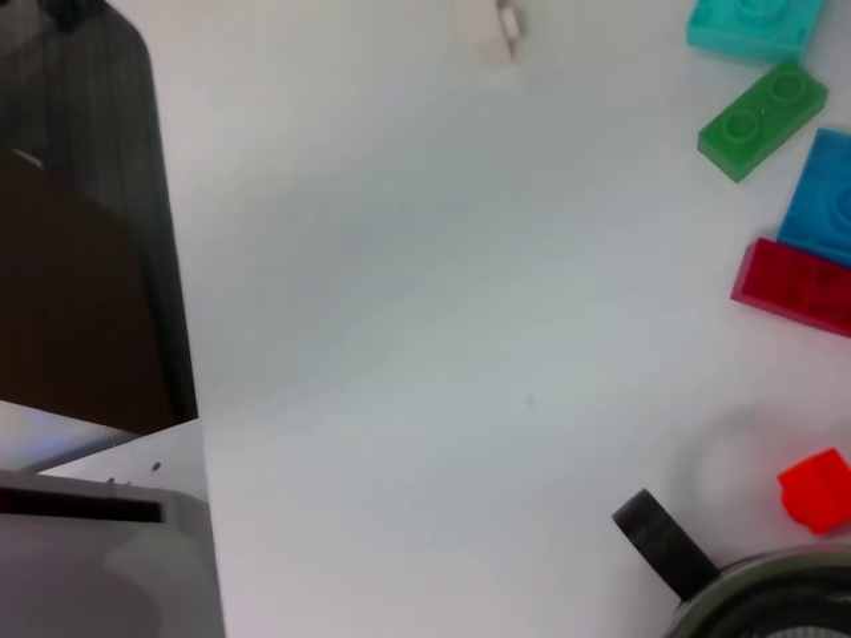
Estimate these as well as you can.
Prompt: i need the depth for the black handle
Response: 7.5 in.

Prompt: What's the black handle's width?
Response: 0.4 in.

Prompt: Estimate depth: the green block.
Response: 8.6 in.

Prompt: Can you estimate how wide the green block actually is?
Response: 0.7 in.

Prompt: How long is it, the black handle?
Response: 1.0 in.

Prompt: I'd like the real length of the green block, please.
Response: 1.3 in.

